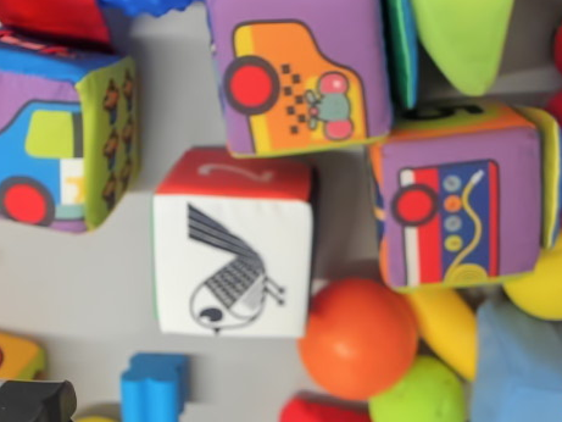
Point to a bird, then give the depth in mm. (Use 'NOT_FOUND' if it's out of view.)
(233, 249), 310 mm

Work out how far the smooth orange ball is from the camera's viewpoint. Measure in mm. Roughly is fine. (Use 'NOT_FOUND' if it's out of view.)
~339 mm

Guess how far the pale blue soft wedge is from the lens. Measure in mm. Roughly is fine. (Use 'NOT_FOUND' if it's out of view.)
~308 mm

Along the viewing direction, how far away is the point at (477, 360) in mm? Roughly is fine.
~357 mm

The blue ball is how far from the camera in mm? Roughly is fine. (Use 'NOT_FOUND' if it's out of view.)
NOT_FOUND

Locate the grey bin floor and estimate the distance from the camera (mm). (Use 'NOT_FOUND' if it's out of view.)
(65, 286), 410 mm

